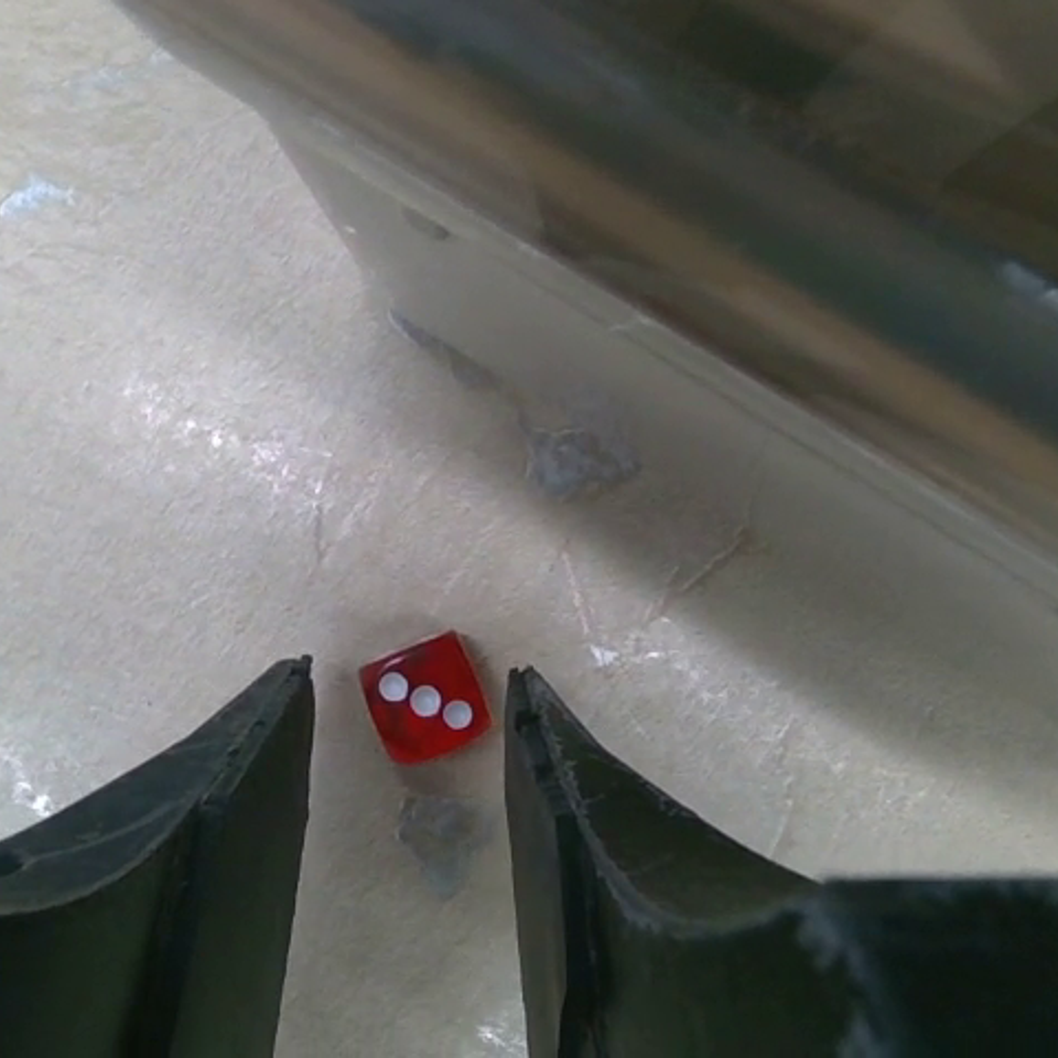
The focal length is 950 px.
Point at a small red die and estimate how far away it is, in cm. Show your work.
Location: (426, 704)
Edge pixels: (404, 648), (446, 753)
Apparent span = √((446 - 404)² + (753 - 648)²) = 113 px
Real span ≈ 1.9 cm
Distance = focal length × real span / apparent span = 950 × 1.9 / 113 = 16.0 cm
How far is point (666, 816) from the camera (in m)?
0.090
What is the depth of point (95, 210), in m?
0.168
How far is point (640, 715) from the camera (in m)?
0.165
